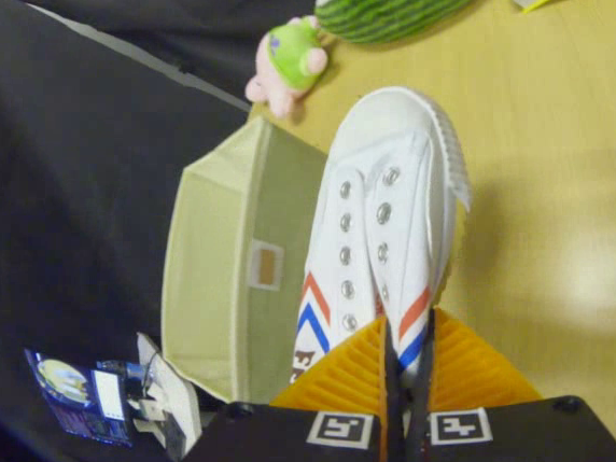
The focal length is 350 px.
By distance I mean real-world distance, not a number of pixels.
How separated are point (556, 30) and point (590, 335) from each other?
1.224ft

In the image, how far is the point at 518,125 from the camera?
279 millimetres

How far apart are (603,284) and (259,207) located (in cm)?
28.6

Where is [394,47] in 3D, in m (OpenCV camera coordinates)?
(0.122, -0.326, 0.457)

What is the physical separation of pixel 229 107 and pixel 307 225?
89.5 centimetres

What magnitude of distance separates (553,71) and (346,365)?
0.36 meters

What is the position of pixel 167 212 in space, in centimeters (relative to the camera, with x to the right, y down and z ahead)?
(-45.8, -4.8, 105.4)

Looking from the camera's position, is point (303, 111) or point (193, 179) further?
point (303, 111)

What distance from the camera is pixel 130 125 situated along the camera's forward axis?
906mm

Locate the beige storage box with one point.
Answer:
[235,259]

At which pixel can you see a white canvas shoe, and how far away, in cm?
[391, 206], 13.4 cm

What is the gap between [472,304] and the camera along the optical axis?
27.9 centimetres

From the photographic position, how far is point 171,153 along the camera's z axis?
100.5cm

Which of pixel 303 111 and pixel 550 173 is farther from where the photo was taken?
pixel 303 111

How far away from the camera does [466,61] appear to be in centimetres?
34.5

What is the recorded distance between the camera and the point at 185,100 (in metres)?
0.97

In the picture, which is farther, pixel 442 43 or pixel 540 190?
pixel 442 43

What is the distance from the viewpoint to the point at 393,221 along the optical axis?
0.13m

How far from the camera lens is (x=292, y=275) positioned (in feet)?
0.97
